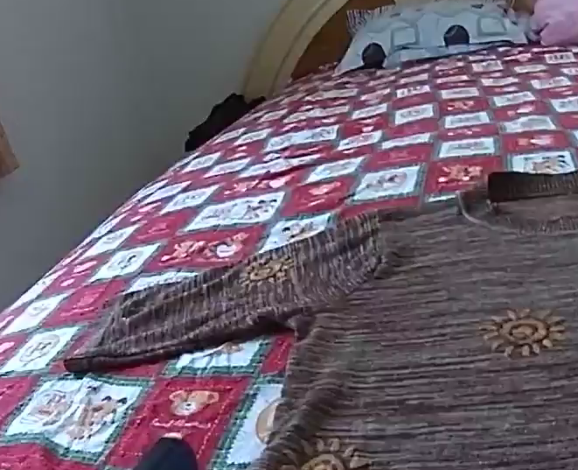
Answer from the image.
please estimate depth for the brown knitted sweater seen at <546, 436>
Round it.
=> 24 centimetres
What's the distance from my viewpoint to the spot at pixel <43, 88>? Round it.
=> 171 centimetres
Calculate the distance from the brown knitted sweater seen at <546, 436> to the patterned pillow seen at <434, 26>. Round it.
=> 155 centimetres
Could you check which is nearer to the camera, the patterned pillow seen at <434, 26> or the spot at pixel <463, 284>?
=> the spot at pixel <463, 284>
